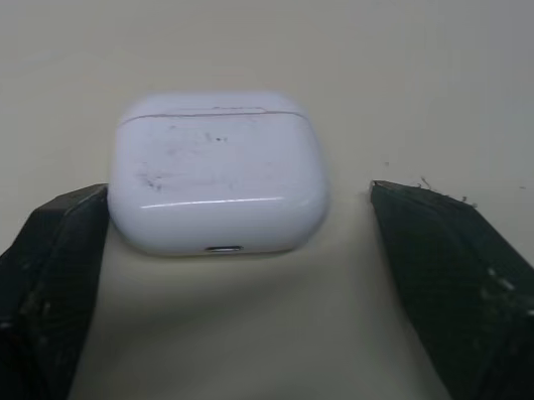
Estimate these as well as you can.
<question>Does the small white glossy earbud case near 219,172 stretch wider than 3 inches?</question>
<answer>No.</answer>
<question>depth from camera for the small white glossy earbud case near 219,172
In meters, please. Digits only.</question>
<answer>0.089</answer>
